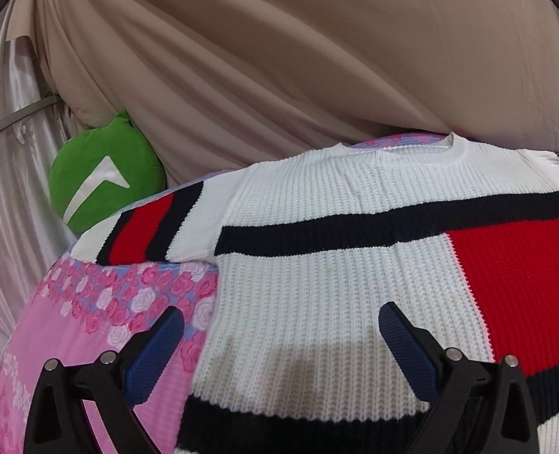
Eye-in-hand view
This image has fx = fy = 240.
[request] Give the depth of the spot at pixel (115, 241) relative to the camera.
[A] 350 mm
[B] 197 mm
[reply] A
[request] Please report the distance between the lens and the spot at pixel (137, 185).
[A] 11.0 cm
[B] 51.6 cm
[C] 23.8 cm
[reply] B
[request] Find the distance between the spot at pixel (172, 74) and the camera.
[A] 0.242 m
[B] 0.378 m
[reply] B
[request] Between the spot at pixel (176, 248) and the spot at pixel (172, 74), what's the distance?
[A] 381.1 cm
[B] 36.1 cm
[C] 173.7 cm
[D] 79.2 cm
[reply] B
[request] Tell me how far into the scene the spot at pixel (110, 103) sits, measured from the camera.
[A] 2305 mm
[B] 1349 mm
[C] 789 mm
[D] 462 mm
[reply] D
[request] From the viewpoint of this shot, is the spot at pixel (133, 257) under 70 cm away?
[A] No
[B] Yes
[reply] B
